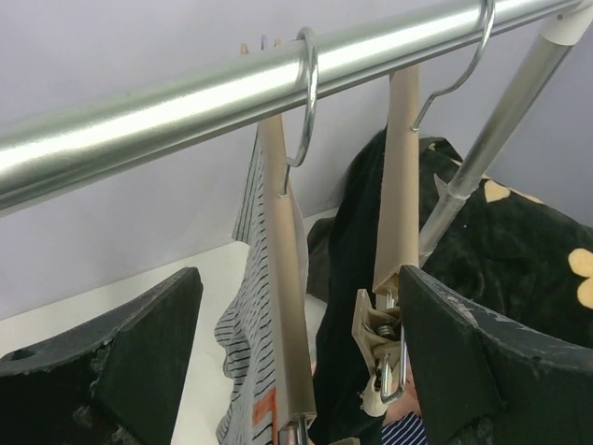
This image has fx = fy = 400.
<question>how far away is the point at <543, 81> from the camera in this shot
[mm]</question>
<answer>273mm.</answer>
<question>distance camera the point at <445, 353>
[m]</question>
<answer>0.098m.</answer>
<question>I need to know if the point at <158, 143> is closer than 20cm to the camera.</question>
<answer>Yes.</answer>
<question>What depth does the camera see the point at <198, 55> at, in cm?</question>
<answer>43.7cm.</answer>
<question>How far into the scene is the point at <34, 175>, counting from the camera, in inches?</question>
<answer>3.7in.</answer>
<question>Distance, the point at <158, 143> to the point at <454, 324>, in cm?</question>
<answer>8.6cm.</answer>
